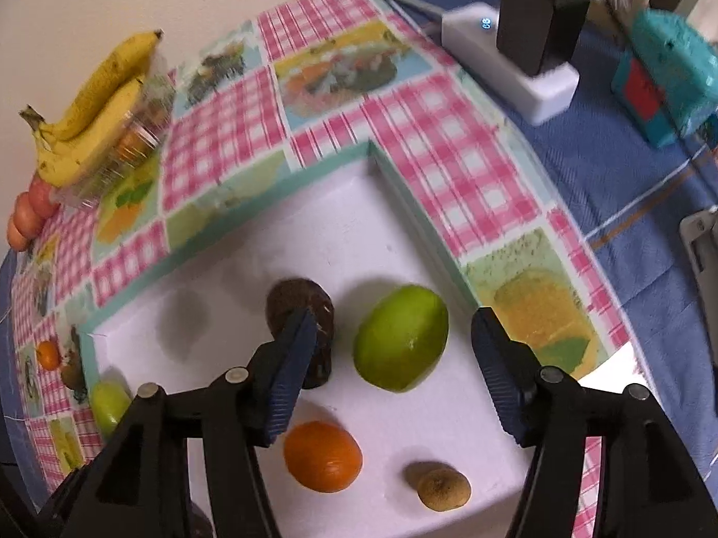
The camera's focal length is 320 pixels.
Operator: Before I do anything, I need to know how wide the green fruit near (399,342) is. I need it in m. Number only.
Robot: 0.035
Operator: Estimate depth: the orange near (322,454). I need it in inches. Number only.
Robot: 4.4
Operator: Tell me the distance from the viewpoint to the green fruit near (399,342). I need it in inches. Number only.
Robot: 4.8
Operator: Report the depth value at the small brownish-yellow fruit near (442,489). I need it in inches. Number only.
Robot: 4.3
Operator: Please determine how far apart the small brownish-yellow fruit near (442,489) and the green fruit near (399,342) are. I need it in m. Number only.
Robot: 0.079
